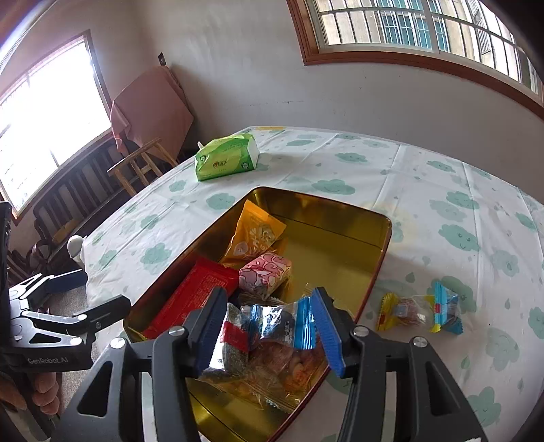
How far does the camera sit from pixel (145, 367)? 6.2 cm
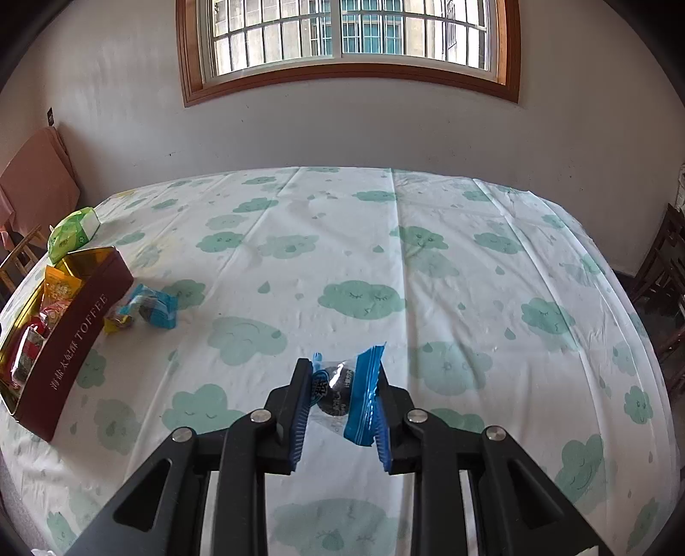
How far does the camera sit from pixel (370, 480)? 12.1 cm
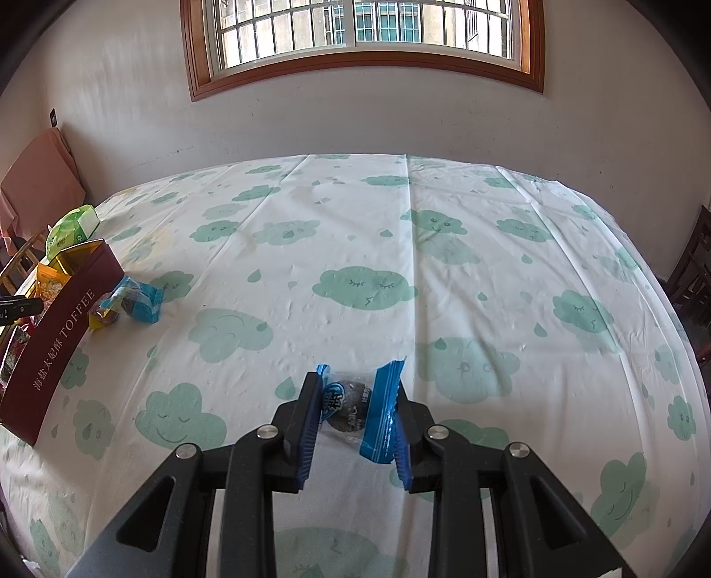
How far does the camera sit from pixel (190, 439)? 12.1 cm
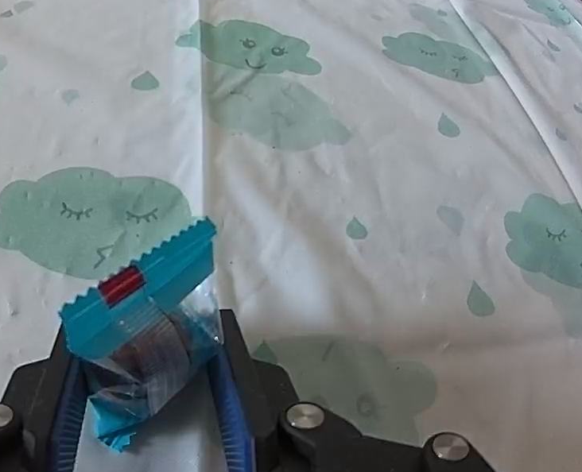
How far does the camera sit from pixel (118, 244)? 14.3 cm
